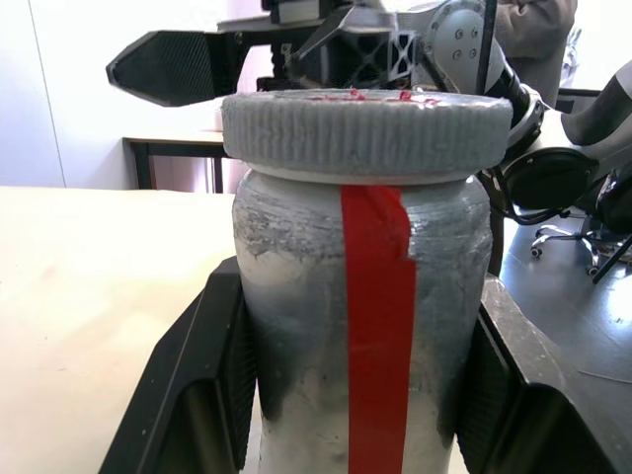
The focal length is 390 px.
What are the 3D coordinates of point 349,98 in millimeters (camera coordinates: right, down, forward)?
(5, -22, 60)

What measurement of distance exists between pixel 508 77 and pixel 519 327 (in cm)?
26.7

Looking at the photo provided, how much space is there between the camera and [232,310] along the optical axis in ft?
0.23

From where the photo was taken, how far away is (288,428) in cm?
7.4

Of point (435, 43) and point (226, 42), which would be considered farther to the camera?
point (435, 43)

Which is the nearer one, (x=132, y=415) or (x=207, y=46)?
(x=132, y=415)

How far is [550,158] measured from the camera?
0.29m

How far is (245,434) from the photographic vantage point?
74mm

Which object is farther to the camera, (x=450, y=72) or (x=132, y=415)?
(x=450, y=72)

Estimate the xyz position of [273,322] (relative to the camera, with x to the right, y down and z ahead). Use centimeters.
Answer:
(-0.7, 1.5, 6.7)

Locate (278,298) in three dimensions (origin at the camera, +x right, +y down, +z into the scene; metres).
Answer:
(-0.006, 0.010, 0.064)

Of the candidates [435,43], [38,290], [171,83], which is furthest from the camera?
[38,290]

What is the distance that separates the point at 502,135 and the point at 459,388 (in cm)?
4.5

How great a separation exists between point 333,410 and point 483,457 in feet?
0.09

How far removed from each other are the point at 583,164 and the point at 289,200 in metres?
0.32

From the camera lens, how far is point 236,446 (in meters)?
0.07

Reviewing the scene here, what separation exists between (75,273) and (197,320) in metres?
0.39

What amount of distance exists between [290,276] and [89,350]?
27.8cm

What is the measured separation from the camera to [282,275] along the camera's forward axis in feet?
0.20

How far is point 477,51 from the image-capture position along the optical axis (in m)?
0.24

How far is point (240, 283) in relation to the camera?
0.08m

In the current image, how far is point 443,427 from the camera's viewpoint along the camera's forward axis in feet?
0.23

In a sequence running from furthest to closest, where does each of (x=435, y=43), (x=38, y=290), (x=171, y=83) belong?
(x=38, y=290) → (x=435, y=43) → (x=171, y=83)
